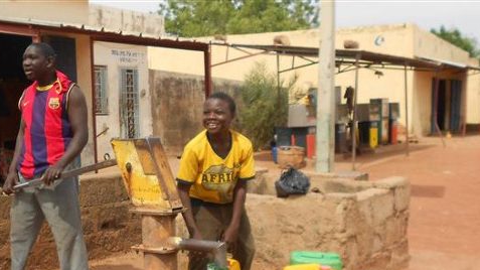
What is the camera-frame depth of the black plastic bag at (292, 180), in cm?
563.3
